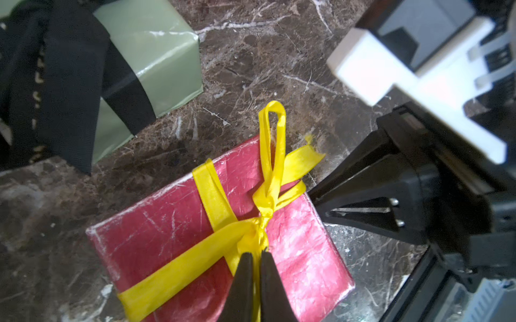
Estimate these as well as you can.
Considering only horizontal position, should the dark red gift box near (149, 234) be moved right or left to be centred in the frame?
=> right
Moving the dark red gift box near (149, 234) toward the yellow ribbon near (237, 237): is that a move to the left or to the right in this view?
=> right
